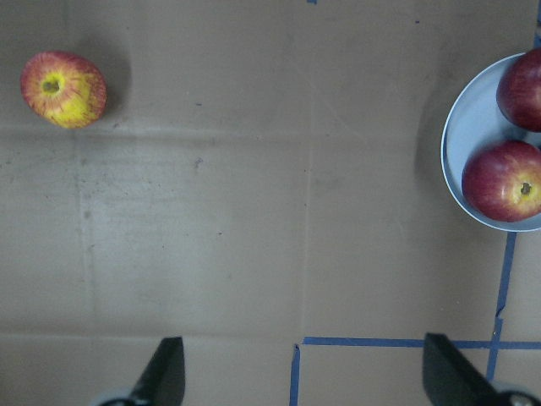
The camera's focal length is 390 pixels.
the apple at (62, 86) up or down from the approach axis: up
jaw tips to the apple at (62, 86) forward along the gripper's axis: 21 centimeters
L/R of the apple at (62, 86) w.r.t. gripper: left
